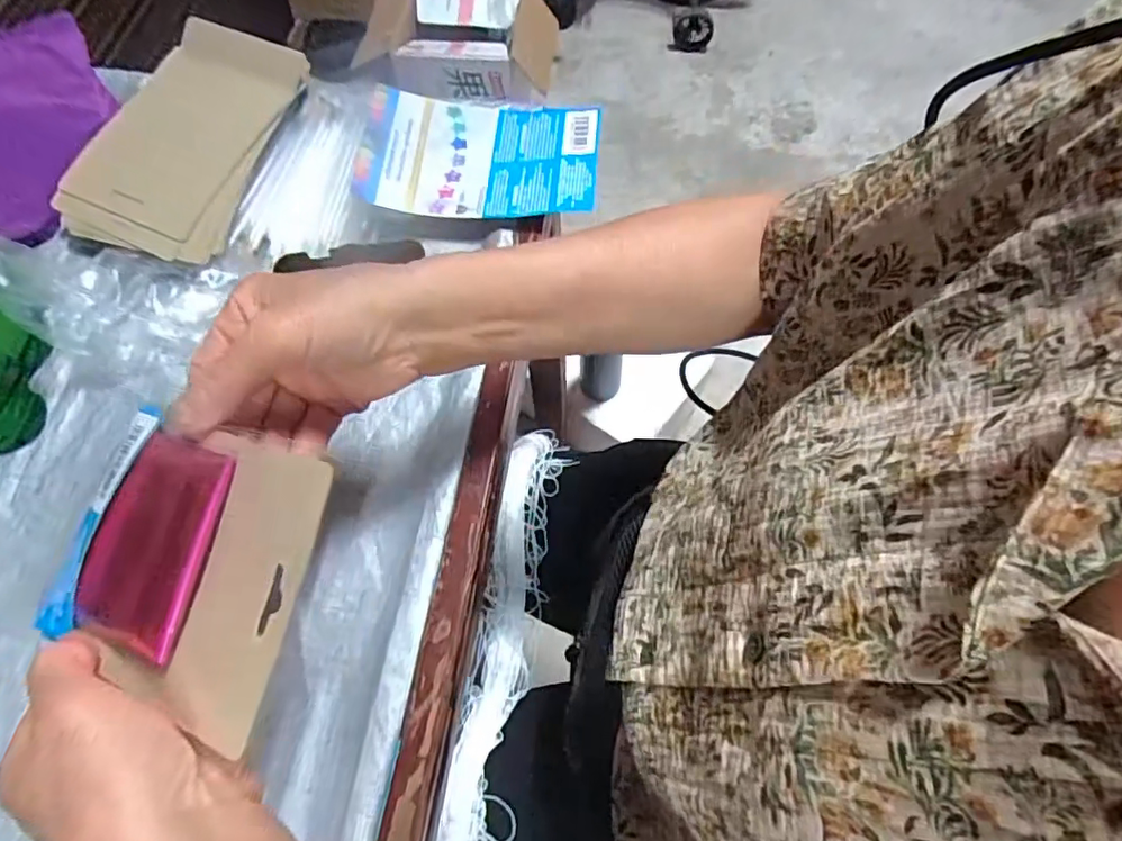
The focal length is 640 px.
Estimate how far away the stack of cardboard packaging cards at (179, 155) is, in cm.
49.7
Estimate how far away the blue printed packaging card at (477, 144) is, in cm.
49.9
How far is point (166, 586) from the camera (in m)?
0.275
